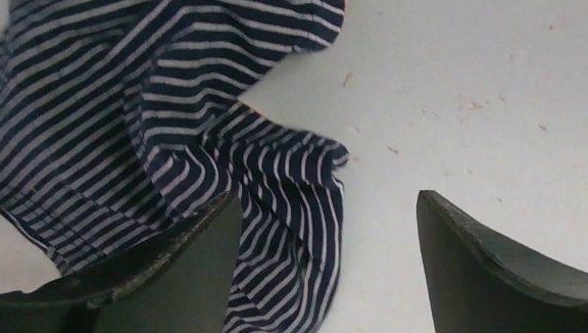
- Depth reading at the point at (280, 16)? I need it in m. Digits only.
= 0.162
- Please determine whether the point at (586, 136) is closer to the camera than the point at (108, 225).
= yes
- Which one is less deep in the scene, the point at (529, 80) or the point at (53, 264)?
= point at (529, 80)
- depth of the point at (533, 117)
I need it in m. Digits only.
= 0.174
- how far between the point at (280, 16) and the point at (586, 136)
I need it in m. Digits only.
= 0.133
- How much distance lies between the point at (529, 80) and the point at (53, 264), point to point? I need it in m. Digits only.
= 0.272
